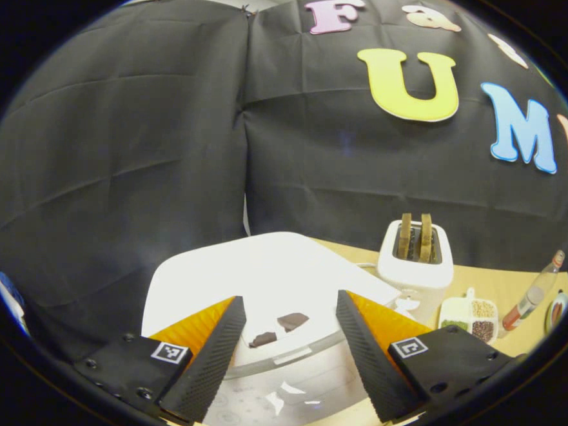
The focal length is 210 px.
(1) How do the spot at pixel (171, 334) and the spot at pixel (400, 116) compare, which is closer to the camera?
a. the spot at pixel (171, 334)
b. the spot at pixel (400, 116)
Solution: a. the spot at pixel (171, 334)
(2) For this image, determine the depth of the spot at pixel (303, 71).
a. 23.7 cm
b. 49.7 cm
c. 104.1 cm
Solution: b. 49.7 cm
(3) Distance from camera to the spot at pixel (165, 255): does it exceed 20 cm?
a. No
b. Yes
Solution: b. Yes
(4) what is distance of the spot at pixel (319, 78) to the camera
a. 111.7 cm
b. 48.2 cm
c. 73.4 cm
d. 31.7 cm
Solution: b. 48.2 cm
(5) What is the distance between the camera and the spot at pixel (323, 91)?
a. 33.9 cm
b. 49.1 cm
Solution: b. 49.1 cm
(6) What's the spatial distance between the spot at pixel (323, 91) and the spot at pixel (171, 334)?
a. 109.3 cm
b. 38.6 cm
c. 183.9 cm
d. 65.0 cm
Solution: d. 65.0 cm
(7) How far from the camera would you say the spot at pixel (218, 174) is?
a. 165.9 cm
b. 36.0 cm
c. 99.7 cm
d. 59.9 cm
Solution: d. 59.9 cm
